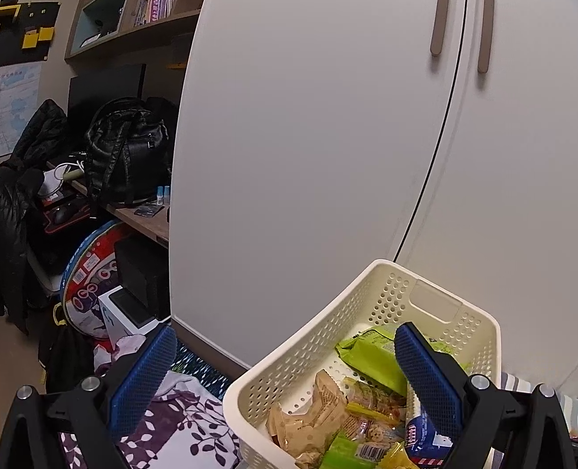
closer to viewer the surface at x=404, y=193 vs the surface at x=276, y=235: surface at x=404, y=193
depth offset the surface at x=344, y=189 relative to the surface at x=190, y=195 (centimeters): -14.0
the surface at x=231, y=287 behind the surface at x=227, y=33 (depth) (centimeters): 16.6
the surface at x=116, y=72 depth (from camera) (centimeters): 75.4
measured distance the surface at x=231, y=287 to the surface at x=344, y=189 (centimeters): 30.0
